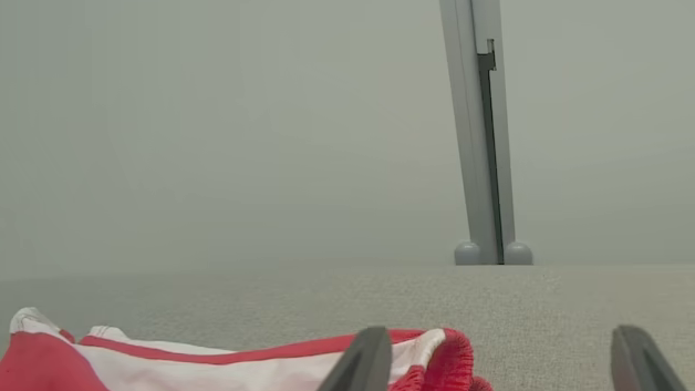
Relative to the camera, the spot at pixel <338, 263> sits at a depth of 33.8 in.
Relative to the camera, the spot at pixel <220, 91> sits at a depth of 32.9 in.
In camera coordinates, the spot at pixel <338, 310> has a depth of 15.6 in.
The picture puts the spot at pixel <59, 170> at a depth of 39.0 in.
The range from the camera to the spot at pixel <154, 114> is 34.9 in.
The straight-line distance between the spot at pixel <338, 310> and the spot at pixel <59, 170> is 29.1 in.
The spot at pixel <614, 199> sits 26.3 in from the camera.
